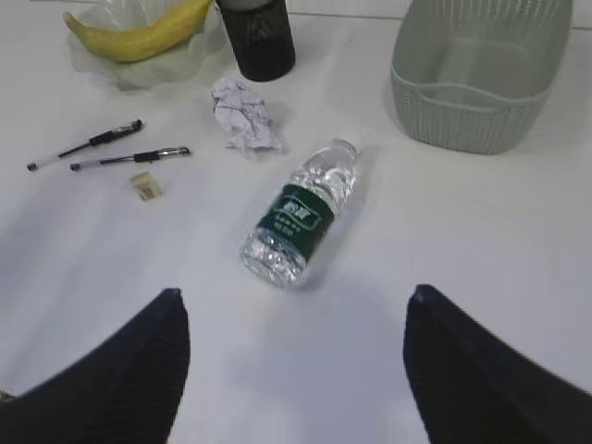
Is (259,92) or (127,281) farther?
(259,92)

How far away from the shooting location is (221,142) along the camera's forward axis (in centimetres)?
55.6

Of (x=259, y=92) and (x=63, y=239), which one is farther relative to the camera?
(x=259, y=92)

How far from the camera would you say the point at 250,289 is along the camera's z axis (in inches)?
17.45

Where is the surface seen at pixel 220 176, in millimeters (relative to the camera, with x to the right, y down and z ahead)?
(-89, -33, 528)

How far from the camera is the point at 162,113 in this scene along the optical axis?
603 millimetres

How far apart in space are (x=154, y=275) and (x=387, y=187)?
26.0 centimetres

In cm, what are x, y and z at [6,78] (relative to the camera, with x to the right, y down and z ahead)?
(-45.4, -19.6, 71.2)

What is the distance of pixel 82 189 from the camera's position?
55.4 centimetres

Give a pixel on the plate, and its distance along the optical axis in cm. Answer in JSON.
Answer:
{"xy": [139, 64], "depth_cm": 66.9}

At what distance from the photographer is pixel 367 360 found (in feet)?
1.276

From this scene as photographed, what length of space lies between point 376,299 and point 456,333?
0.333m

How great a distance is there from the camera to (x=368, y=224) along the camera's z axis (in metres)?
0.460

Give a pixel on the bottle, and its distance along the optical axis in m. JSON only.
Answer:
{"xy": [300, 213], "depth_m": 0.414}

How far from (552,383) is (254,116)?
48.1cm

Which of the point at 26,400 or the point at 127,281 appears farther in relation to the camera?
the point at 127,281

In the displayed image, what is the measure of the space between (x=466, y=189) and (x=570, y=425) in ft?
1.397

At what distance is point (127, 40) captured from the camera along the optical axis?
65.1 centimetres

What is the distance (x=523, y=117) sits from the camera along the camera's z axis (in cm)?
41.2
